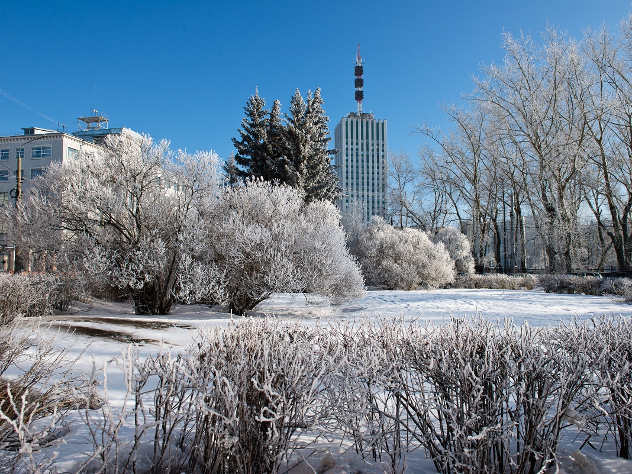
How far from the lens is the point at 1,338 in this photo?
3.38 m

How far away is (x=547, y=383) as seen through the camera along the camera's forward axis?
2184 millimetres

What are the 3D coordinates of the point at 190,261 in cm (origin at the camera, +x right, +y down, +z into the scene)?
(-363, 70, 1055)

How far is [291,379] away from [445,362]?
928 mm

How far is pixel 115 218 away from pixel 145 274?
86.2 inches

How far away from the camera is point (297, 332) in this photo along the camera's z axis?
3.06 meters

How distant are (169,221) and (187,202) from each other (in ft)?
2.69

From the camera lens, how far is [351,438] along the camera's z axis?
8.65 ft

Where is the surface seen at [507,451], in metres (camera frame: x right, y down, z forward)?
(1.15, 1.29, 2.12)

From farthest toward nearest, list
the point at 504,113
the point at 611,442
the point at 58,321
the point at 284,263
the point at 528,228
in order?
the point at 528,228 → the point at 504,113 → the point at 284,263 → the point at 58,321 → the point at 611,442

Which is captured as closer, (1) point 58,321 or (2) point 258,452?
(2) point 258,452

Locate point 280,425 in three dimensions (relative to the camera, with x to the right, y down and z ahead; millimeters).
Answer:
(-203, 1079, 2066)

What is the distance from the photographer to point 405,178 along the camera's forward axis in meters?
32.2

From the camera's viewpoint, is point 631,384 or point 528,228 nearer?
point 631,384

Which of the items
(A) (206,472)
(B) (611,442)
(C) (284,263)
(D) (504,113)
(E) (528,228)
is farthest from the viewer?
(E) (528,228)

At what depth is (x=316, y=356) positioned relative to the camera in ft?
8.62

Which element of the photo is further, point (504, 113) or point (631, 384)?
point (504, 113)

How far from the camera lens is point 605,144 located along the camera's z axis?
19652 millimetres

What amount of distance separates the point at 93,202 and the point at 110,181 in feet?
3.61

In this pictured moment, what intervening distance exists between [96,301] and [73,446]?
12.6 m

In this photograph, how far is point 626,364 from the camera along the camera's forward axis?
7.15 ft

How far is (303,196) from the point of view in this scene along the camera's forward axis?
20298mm

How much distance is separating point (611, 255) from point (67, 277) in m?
41.2
